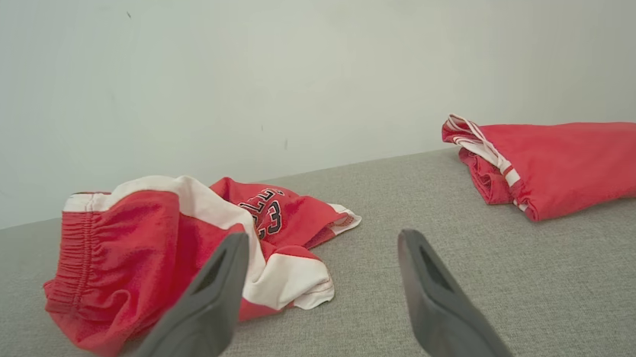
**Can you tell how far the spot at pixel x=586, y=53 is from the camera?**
Somewhere near 0.566 metres.

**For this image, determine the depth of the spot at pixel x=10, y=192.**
I'd say 0.738 metres.

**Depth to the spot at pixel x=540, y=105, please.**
It's 0.598 metres away.

